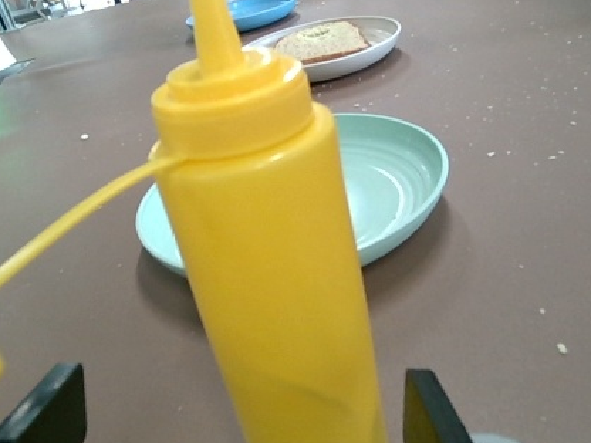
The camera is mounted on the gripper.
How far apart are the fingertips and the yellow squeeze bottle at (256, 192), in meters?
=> 0.071 m
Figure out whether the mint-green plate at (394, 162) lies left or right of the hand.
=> Right
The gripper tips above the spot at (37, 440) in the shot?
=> Yes
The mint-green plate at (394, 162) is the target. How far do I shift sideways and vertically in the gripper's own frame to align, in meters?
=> 0.086 m right / 0.047 m up
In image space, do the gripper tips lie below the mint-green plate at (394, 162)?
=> Yes
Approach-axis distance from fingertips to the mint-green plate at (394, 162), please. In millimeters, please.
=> 219 mm
